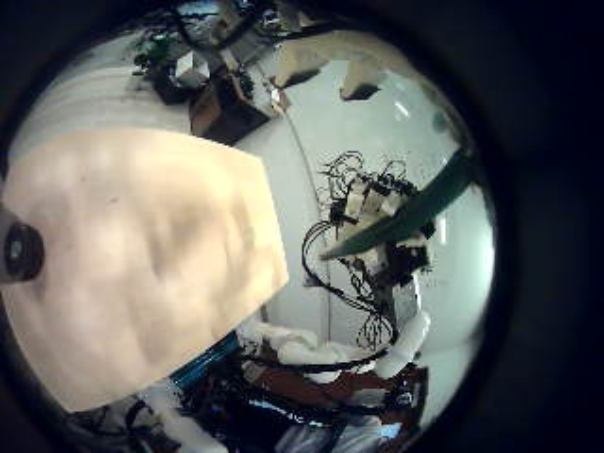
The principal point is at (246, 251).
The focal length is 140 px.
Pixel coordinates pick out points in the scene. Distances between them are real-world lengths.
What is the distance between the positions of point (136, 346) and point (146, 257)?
0.24 m

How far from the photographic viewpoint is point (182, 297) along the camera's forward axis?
1.226 feet

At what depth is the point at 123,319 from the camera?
24.9 cm

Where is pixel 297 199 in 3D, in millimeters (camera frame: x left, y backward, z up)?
(-431, -1105, 437)

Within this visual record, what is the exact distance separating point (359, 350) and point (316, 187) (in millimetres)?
1068

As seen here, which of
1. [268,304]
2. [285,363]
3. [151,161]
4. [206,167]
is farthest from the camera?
[268,304]

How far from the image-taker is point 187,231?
0.41 meters

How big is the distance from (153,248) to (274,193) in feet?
3.76

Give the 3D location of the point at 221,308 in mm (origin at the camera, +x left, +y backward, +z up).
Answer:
(84, -469, -202)

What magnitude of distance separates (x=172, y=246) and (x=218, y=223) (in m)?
0.18

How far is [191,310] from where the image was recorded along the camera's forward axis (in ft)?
1.27

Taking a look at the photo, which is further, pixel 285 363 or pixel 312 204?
pixel 312 204

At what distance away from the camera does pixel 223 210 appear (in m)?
0.51

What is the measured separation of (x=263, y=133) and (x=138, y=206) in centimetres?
136.4

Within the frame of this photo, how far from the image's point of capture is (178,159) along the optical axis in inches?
15.10

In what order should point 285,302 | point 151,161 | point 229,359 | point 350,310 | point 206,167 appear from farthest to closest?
1. point 285,302
2. point 350,310
3. point 229,359
4. point 206,167
5. point 151,161

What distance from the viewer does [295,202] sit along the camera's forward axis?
1.12 metres

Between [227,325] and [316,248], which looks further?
[316,248]

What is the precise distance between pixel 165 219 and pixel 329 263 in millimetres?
1175

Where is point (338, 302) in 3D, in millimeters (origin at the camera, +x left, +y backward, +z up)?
(-830, -1077, -465)

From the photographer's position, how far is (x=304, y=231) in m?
1.14

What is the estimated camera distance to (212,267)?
0.46 meters

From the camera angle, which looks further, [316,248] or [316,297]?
[316,297]
